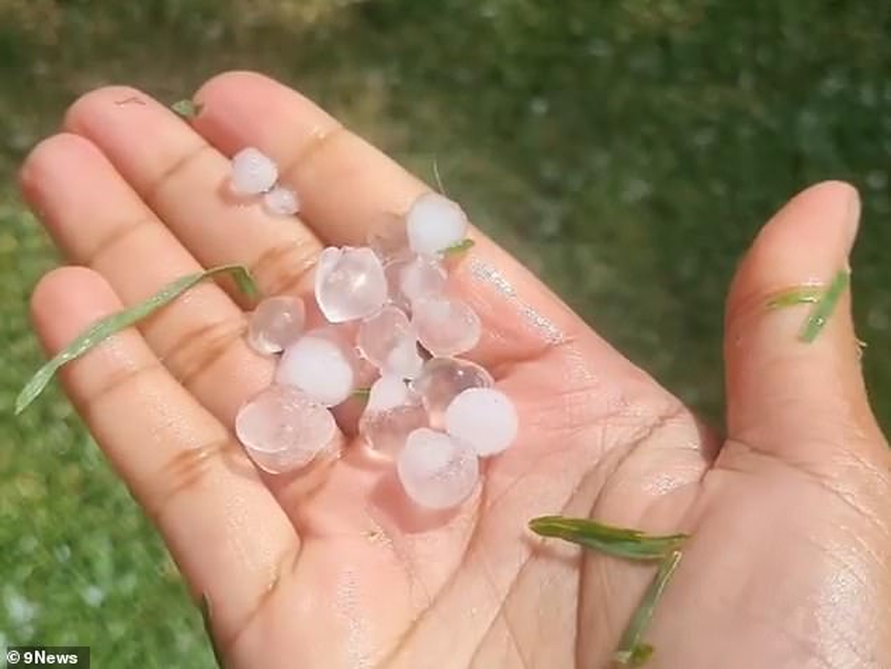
narrower than 33 mm, the round hailstone at (284, 429)? Return a boolean.
True
What distance separates the grass clipping on palm at (122, 323) from the camera, in mm? Tell me briefly.
The grass clipping on palm at (122, 323) sits about 383 mm away.
